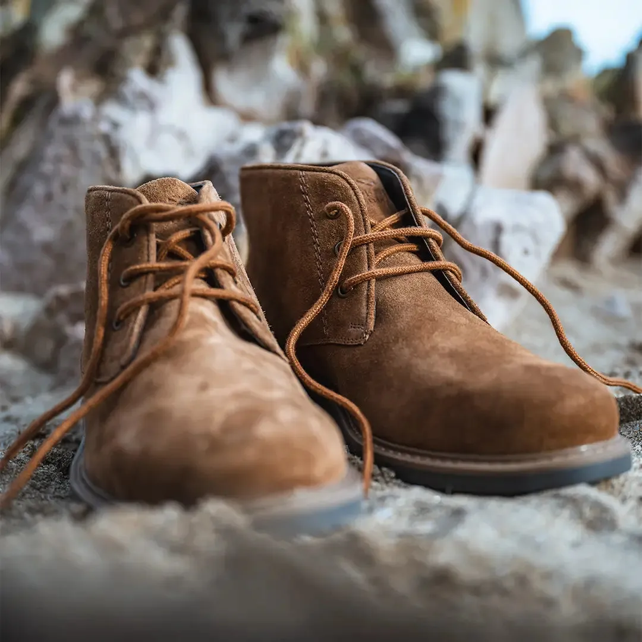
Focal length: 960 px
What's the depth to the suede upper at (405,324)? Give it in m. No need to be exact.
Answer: Its depth is about 0.46 m.
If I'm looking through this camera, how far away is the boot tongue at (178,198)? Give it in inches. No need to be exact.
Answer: I'd say 18 in.
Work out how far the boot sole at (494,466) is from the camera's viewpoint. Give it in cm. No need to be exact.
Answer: Maybe 40 cm.
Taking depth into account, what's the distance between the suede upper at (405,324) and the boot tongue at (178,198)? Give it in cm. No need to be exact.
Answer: Around 12 cm.
